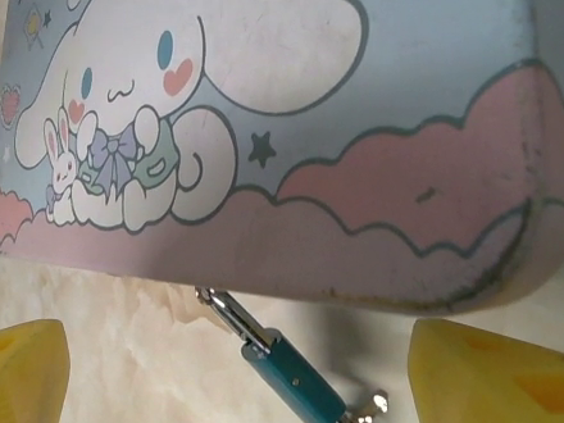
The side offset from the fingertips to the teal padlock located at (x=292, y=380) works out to 0.5 inches to the right.
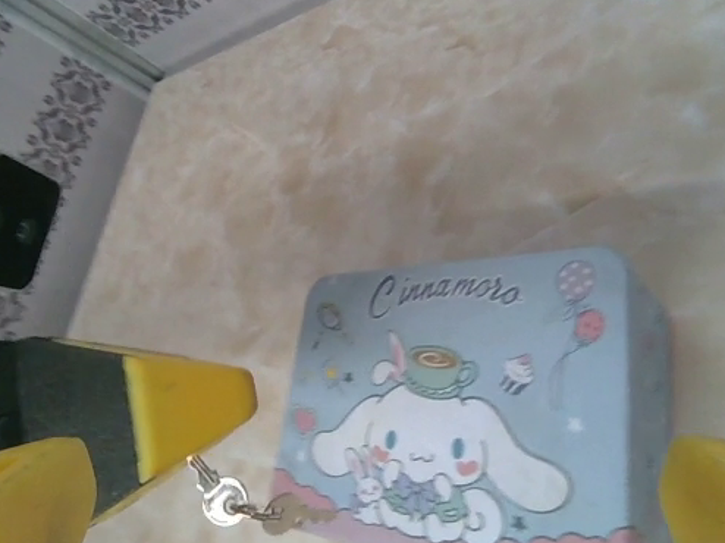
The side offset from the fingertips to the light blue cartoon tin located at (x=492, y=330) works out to 2.0 inches to the right.
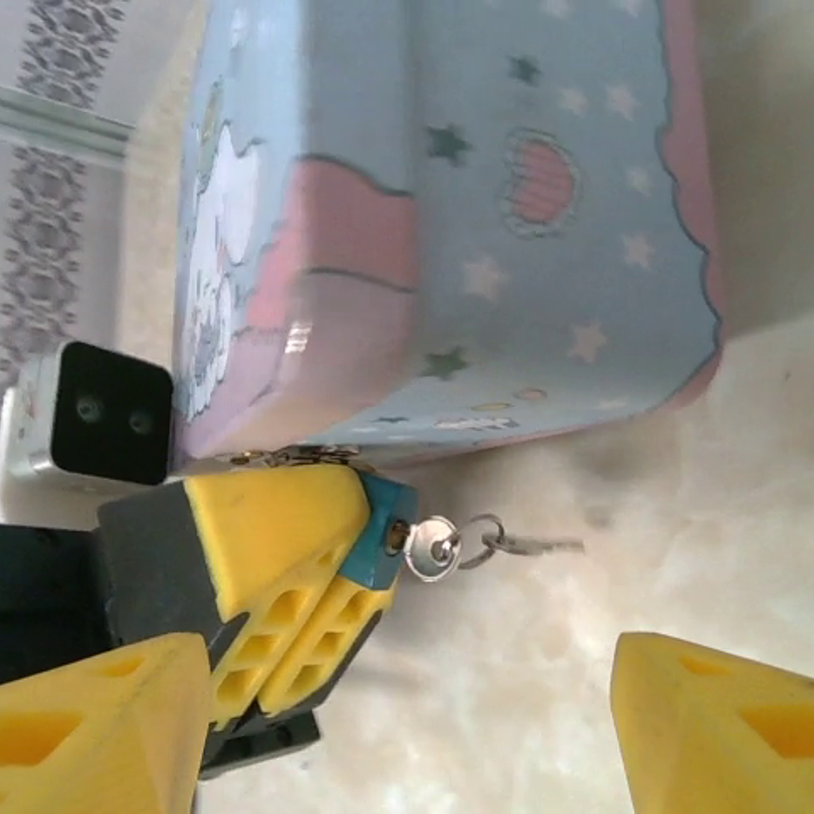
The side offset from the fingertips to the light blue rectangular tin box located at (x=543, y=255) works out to 0.8 inches to the right.
